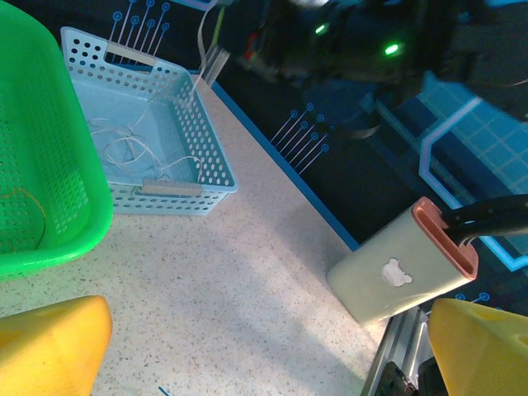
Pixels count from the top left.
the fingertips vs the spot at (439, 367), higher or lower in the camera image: Higher
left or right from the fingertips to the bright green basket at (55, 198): Left
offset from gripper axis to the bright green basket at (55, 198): Left: 236 mm; down: 88 mm
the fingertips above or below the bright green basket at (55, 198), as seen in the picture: Below
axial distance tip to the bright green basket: 241 mm
